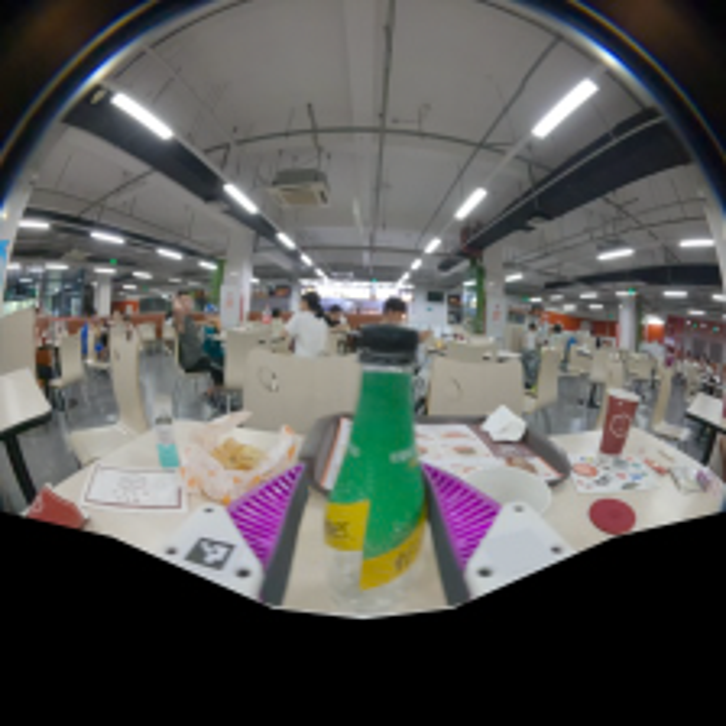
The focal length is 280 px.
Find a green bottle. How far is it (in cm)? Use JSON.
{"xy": [377, 507], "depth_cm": 12.9}
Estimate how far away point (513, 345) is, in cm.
629.8
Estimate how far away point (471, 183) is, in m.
3.89
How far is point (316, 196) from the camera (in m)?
3.75
